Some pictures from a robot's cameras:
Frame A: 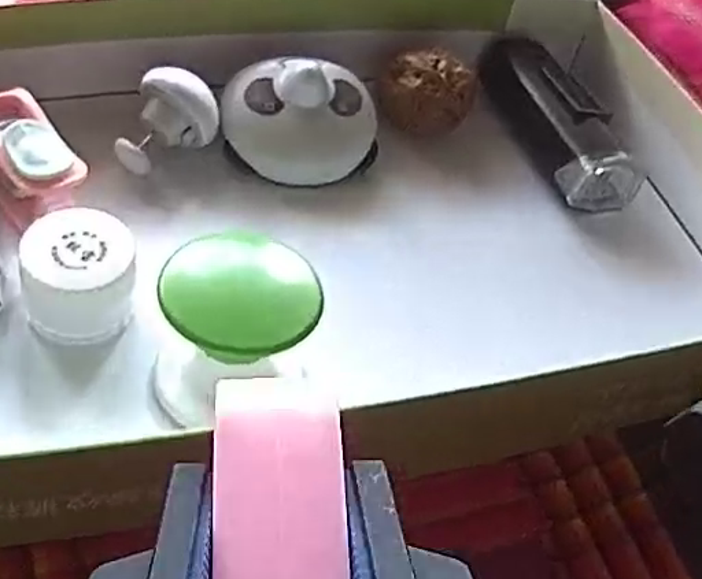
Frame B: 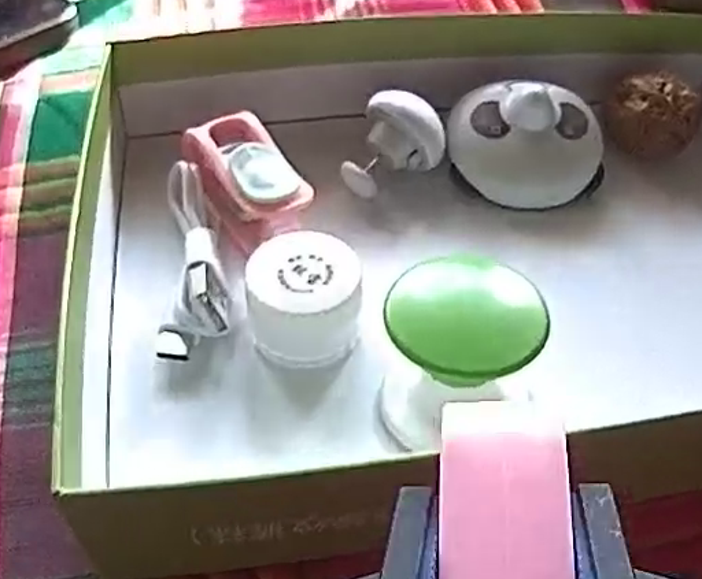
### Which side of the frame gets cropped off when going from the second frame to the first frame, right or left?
left

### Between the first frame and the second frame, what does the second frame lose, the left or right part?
right

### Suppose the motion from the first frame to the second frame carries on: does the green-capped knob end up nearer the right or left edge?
right

